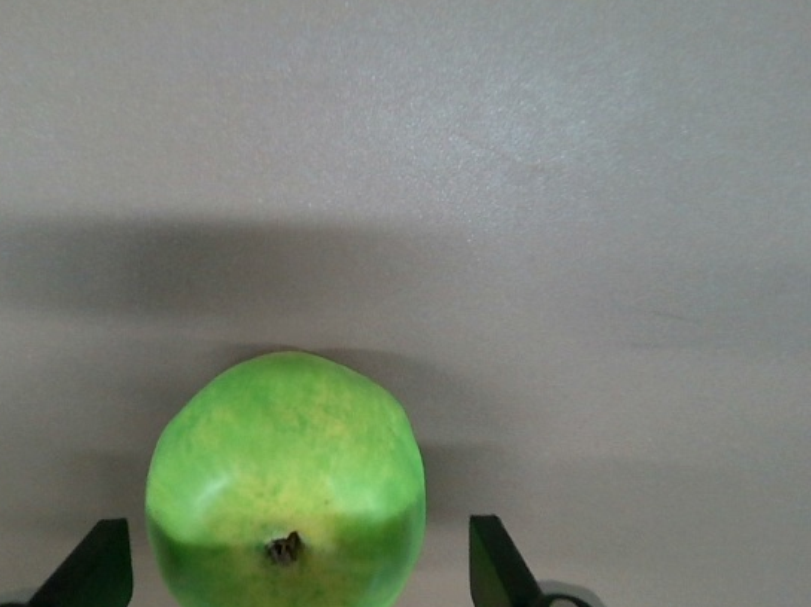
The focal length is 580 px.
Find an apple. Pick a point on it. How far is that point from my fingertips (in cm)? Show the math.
Where the fingertips would meet: at (300, 528), depth ≈ 16.4 cm
Apple: at (286, 476), depth ≈ 13.2 cm
Forward = object depth − fingertip depth = 13.2 − 16.4 = -3.2 cm
Right of the fingertips ≈ -0.1 cm
Down from the fingertips ≈ -2.4 cm
Straight-line distance = √(forward² + right² + down²) = √((-3.2)² + (-0.1)² + (-2.4)²) = 4.0 cm
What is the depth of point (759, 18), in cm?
16.7
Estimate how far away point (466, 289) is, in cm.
18.6
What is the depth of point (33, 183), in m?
0.18
